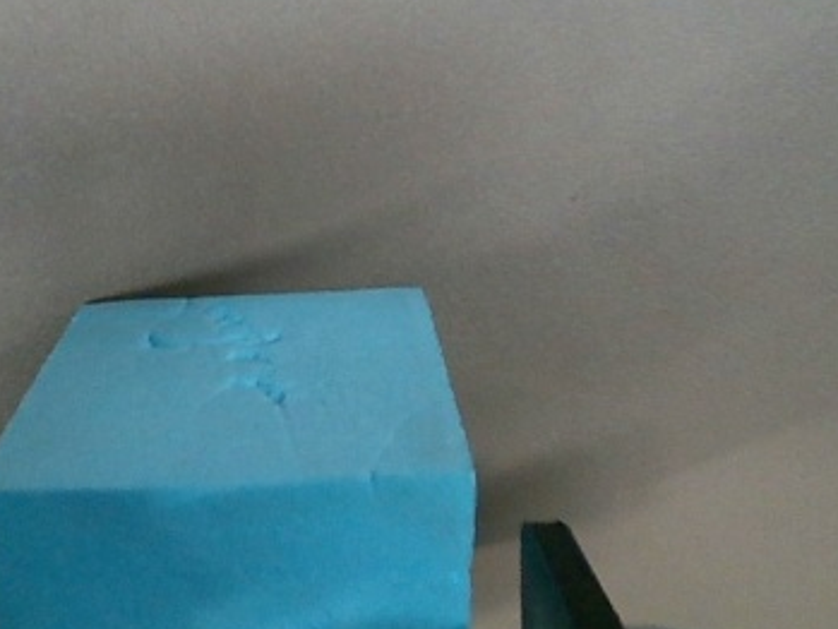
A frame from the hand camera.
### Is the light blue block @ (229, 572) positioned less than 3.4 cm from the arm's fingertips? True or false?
False

